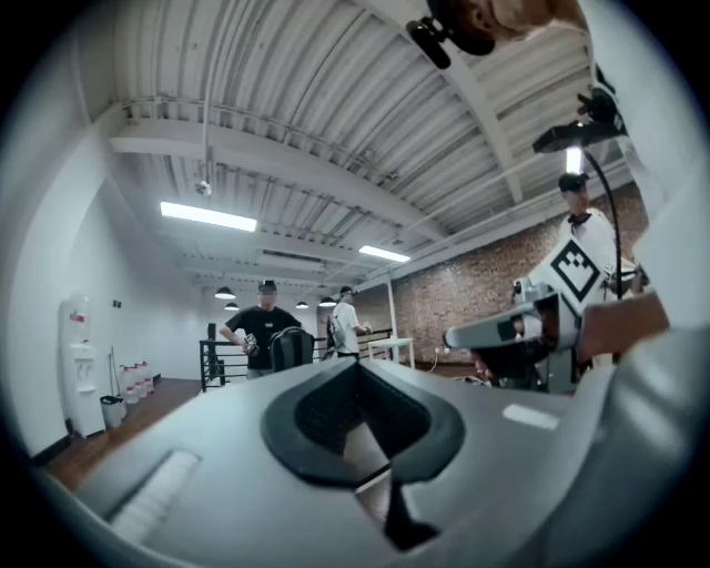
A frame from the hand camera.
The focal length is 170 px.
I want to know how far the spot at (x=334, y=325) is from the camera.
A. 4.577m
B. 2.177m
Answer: B
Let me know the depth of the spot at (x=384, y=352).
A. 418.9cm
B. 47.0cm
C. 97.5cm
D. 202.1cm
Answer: A
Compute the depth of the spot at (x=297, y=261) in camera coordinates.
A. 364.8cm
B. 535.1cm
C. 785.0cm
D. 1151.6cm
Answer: A
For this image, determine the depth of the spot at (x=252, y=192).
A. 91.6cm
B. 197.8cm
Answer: B
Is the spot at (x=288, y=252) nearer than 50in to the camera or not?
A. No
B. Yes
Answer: A
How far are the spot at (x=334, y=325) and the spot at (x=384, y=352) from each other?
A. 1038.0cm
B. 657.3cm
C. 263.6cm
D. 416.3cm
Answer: C
